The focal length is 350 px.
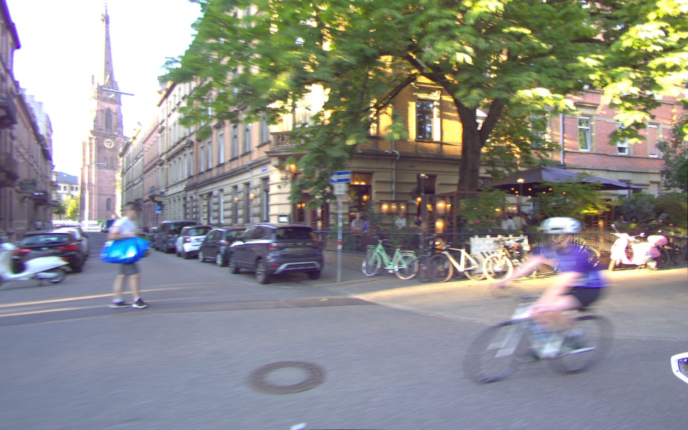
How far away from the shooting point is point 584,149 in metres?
20.5

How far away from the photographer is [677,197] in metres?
12.4

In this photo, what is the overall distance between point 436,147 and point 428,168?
1134 mm

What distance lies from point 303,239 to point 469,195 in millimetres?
6413

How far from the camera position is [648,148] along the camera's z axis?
2251 cm

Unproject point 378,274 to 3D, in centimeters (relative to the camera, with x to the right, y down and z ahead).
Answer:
(89, 153, 991)

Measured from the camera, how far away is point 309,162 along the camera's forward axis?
10213 millimetres

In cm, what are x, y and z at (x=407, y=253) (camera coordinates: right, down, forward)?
(174, 99, 998)

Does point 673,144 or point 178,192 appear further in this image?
point 178,192

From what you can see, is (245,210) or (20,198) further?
(20,198)

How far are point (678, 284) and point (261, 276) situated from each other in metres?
9.88

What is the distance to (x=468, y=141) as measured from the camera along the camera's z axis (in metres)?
11.4

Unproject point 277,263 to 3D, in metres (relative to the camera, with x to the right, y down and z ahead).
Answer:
(-1.76, 1.13, 8.95)

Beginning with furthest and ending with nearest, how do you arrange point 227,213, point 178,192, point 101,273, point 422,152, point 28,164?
point 28,164, point 178,192, point 227,213, point 422,152, point 101,273

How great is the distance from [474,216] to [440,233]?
1282 mm

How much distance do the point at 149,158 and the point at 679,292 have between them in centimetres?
5245

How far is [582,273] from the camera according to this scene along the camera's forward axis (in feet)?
10.8

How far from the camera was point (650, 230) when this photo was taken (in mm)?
11170

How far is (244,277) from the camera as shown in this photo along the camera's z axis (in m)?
9.77

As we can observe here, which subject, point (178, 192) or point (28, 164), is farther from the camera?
point (28, 164)

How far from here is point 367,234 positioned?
1147 cm

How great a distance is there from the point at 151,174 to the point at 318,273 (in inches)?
1734

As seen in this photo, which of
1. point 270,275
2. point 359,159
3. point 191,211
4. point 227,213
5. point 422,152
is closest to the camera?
point 270,275
